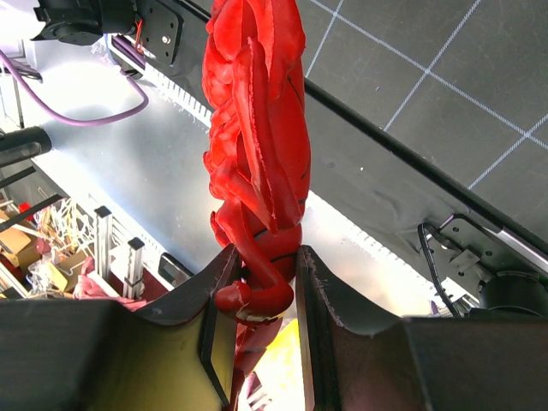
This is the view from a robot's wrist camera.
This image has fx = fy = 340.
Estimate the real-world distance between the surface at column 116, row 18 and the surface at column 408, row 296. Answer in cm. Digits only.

52.8

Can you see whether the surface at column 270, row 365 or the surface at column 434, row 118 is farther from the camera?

surface at column 270, row 365

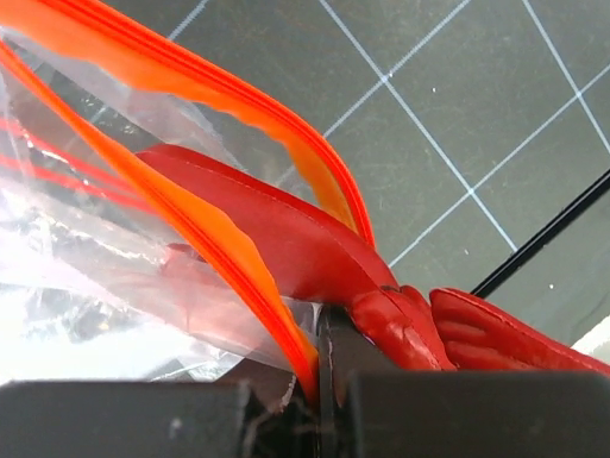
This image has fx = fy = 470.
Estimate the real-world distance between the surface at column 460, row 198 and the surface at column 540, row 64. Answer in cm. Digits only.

10.8

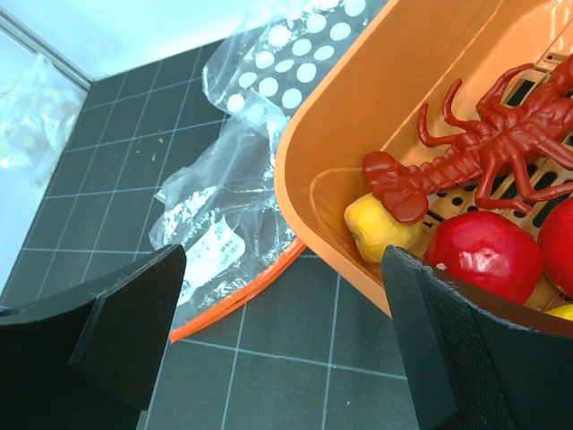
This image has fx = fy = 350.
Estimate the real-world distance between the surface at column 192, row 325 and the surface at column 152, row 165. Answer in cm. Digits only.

29.7

